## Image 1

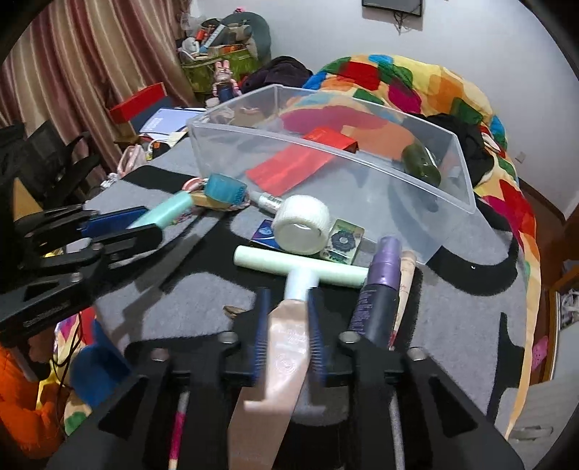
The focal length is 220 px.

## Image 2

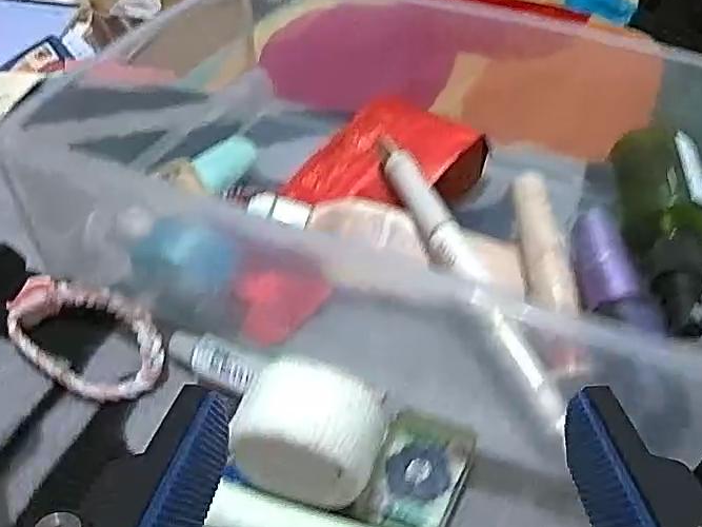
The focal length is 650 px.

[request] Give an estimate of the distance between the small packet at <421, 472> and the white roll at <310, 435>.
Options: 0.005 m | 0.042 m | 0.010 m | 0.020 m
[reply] 0.042 m
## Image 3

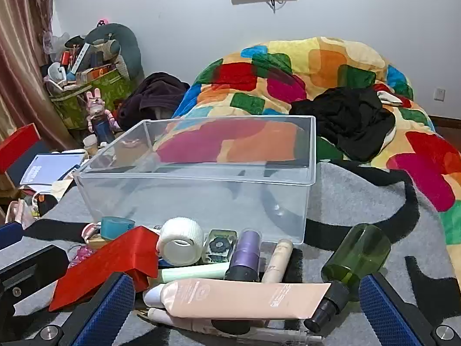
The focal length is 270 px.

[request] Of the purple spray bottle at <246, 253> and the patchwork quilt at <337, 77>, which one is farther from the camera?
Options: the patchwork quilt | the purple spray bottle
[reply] the patchwork quilt
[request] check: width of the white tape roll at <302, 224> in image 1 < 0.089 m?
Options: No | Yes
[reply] Yes
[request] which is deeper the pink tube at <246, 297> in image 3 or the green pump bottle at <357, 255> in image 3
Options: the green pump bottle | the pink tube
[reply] the green pump bottle
